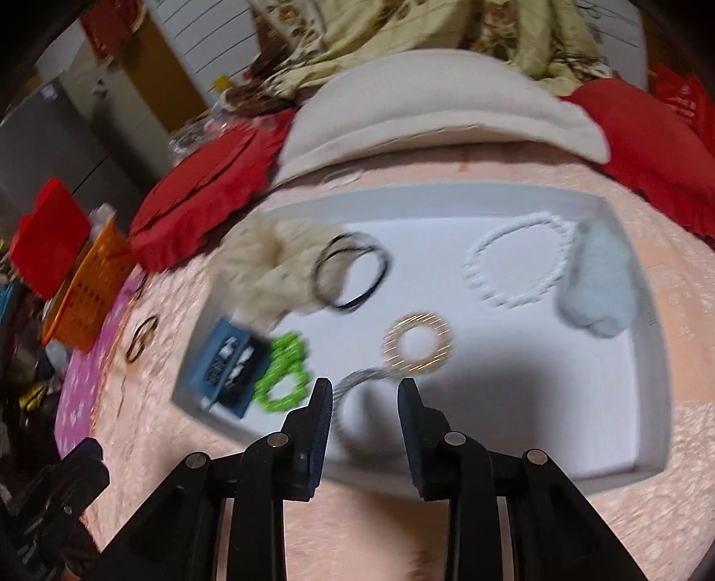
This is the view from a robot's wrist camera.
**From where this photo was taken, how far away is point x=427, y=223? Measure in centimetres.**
It's 22.0 centimetres away.

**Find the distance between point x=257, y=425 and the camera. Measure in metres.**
Roughly 0.176 metres.

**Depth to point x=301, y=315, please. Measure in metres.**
Depth: 0.212 metres.

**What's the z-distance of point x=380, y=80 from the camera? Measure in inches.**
It's about 9.0 inches away.

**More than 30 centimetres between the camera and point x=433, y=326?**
no

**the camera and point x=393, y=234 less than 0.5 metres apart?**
yes

